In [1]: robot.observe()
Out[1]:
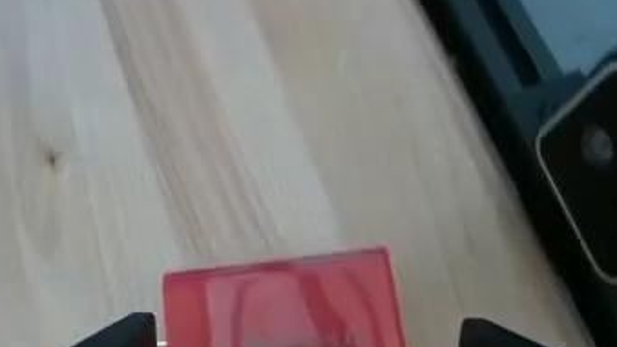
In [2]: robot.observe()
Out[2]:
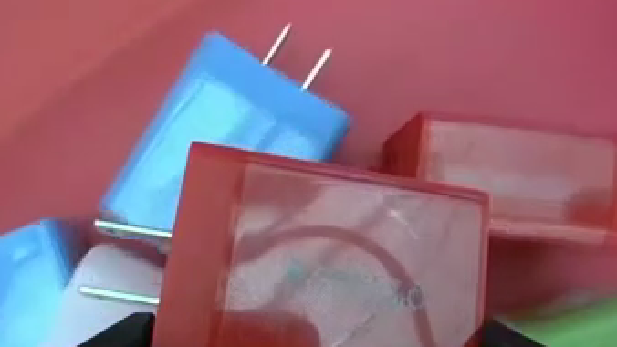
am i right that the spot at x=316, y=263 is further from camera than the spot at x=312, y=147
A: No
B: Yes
A
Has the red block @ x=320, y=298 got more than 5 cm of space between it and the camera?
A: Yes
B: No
A
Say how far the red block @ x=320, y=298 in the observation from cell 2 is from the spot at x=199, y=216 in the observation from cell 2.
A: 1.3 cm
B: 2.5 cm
B
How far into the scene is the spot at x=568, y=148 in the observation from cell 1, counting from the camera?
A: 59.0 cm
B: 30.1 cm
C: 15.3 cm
C
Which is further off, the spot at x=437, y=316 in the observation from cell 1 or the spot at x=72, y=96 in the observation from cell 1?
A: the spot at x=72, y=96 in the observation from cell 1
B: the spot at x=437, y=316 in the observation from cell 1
A
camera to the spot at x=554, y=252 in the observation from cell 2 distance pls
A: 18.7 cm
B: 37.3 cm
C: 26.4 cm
A
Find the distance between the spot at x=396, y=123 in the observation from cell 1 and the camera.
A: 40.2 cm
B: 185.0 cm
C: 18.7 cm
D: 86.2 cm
C
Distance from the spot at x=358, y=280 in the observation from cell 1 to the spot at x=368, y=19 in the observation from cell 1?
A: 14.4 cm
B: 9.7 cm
B
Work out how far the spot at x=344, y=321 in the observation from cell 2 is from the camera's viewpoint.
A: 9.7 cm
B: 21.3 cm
A
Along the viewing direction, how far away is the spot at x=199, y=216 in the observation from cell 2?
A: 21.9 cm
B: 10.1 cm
B
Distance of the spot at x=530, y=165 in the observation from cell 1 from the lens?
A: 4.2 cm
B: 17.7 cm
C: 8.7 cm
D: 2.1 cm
B
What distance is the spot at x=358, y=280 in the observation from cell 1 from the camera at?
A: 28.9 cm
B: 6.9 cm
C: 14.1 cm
C
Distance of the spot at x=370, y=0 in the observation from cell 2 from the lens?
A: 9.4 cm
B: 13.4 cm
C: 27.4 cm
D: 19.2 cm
D
